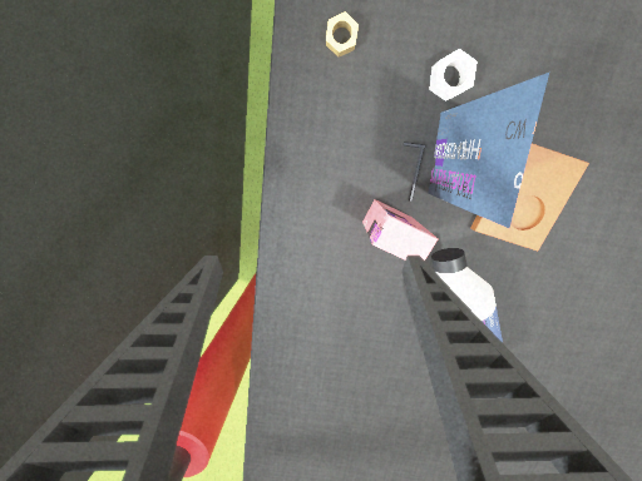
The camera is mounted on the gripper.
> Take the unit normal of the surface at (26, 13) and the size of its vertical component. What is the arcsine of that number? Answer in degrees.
0°.
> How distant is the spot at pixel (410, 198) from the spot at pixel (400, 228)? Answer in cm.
8.2 cm.
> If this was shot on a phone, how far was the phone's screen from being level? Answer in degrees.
17°.
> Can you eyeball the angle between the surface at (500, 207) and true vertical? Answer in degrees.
0°.
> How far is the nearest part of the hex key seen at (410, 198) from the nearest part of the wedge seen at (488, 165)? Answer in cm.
1.1 cm.
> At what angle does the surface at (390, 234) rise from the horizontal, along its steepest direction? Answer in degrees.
0°.
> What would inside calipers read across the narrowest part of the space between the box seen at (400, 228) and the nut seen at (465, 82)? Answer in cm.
10.9 cm.
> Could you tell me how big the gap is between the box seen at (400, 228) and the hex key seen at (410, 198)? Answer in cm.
1.4 cm.
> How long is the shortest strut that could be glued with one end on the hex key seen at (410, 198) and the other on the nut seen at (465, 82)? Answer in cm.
4.1 cm.
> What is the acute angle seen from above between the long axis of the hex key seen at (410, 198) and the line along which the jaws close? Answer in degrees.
83°.
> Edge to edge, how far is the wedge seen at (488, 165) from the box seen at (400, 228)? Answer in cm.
2.8 cm.
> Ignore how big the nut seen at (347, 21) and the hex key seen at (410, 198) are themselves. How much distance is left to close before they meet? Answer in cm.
9.3 cm.
